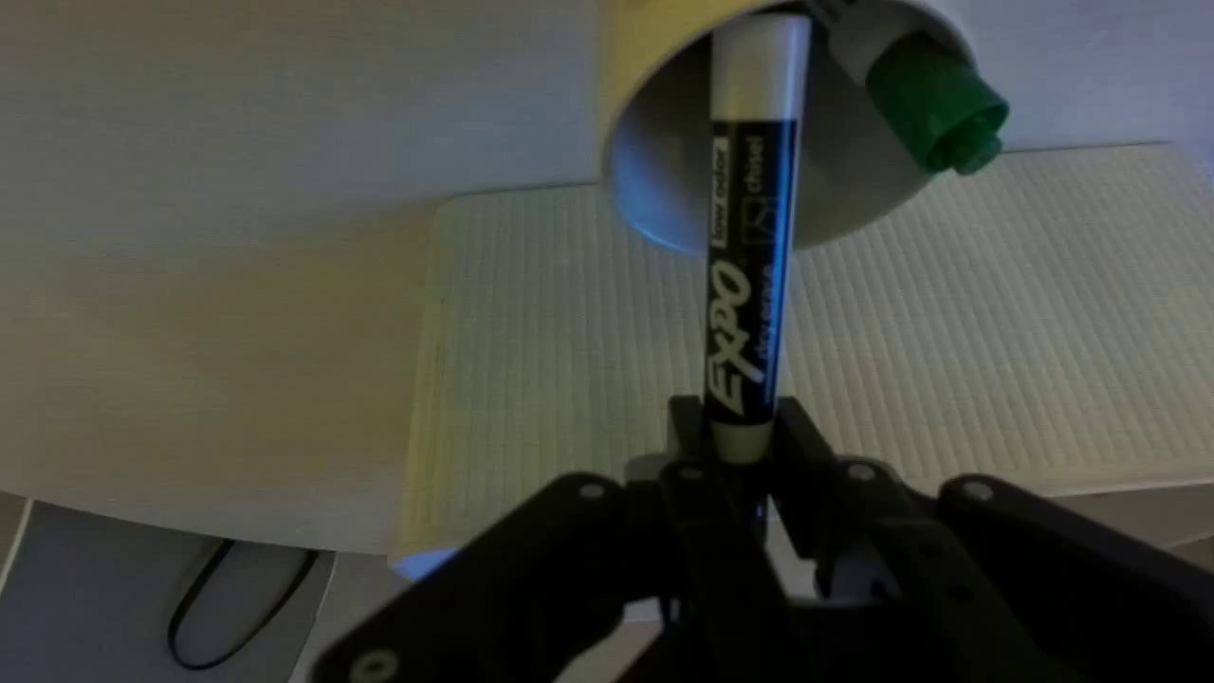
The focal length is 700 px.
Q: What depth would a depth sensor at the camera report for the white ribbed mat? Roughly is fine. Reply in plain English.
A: About 27 cm.
